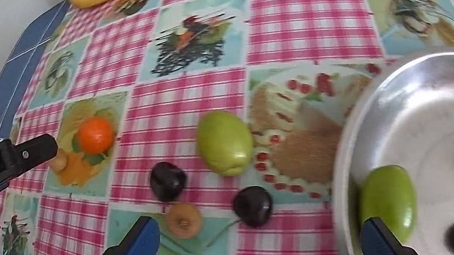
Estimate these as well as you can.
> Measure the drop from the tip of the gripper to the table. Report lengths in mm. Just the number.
46
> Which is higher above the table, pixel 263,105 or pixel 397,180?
pixel 397,180
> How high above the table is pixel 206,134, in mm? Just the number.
31
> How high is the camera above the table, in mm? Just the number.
177
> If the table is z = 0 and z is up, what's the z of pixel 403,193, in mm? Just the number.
31
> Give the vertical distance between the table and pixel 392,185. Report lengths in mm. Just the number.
30
